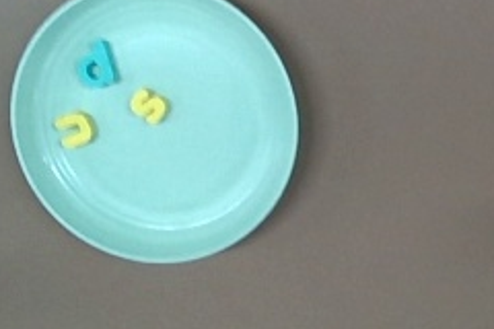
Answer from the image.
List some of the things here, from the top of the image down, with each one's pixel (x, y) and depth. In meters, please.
blue letter: [97, 70]; 0.556 m
yellow letter: [153, 107]; 0.556 m
yellow letter: [83, 128]; 0.561 m

